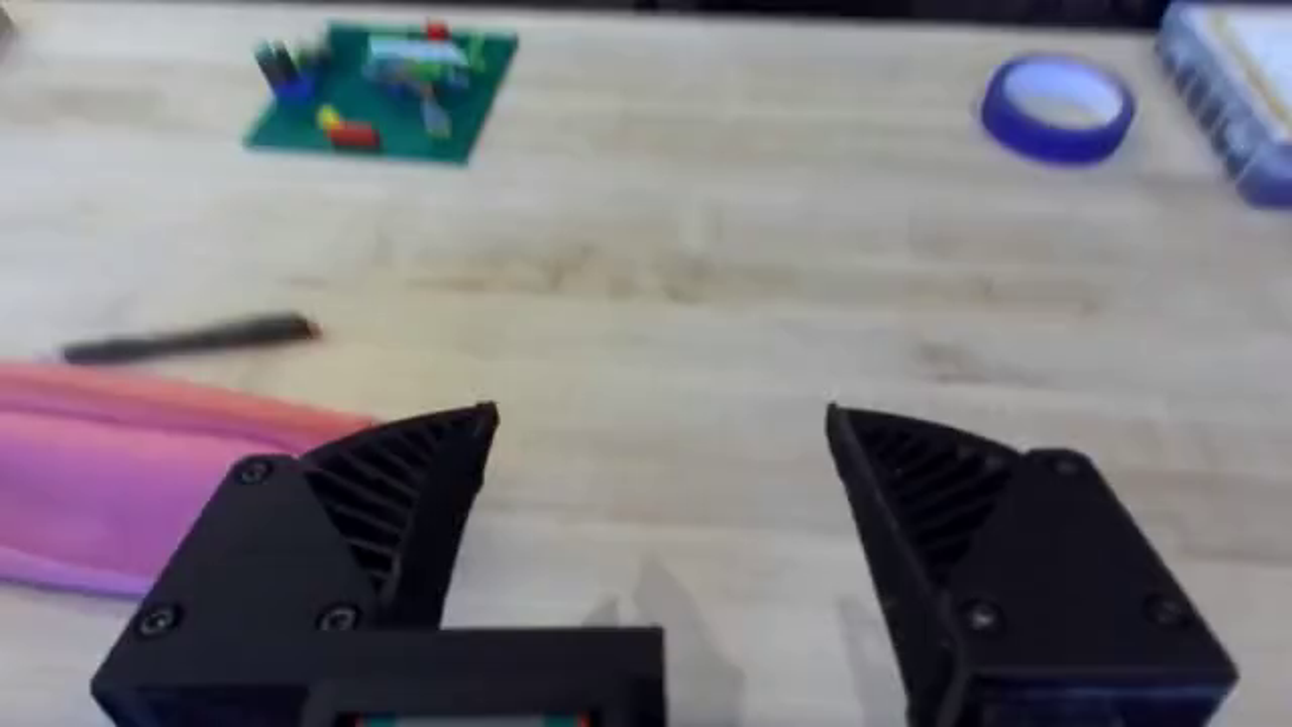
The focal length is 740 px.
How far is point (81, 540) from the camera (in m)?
0.30
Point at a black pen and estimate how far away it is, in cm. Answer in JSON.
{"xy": [192, 342], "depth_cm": 40.9}
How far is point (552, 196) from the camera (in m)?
0.49
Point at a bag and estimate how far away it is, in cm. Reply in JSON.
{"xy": [142, 477], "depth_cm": 28.4}
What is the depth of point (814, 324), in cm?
42.1
